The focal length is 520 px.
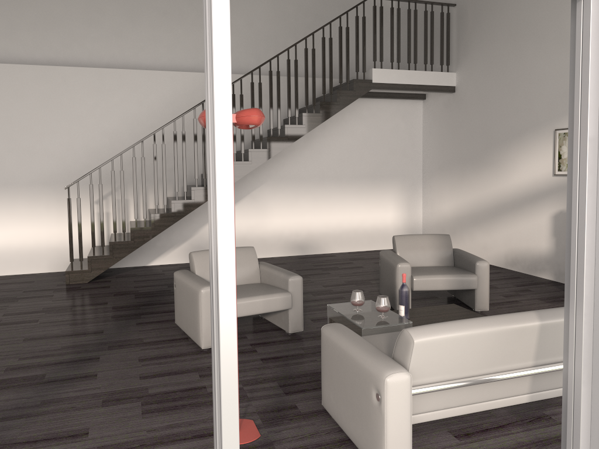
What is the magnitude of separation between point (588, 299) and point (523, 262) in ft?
17.4

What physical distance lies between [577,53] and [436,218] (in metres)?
7.13

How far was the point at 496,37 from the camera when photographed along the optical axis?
24.6 feet

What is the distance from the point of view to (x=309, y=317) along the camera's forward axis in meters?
5.13

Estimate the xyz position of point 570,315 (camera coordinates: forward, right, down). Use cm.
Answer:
(224, 117, 48)

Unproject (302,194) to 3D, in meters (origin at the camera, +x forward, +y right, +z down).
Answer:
(8.79, 0.05, -0.16)

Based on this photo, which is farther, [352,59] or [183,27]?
[352,59]

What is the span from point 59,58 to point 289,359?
22.3 ft

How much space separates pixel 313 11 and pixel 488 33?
3417mm

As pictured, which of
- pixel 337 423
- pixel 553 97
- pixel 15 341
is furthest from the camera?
pixel 553 97

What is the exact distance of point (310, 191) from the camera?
883 cm

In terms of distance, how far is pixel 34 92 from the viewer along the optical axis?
7.42 metres

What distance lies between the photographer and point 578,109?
217 cm

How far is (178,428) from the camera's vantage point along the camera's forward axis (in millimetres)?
2964

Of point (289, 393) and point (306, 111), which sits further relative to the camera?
point (306, 111)

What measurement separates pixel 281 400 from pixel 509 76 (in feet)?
19.2

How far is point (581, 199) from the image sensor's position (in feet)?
7.10

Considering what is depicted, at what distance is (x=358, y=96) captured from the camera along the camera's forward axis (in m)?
7.93

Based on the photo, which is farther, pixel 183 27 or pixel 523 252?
pixel 183 27

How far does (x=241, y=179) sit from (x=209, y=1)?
6896mm

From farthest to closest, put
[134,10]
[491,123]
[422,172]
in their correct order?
[422,172], [134,10], [491,123]

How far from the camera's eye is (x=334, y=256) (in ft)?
28.3

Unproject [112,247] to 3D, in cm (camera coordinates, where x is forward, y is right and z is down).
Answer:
(693, -251, 58)
